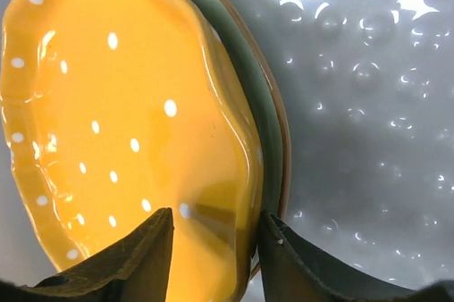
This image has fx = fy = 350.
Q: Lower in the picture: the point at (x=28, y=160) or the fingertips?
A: the fingertips
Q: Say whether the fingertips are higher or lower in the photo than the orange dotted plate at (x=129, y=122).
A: lower
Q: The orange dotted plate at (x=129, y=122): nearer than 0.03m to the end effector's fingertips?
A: no
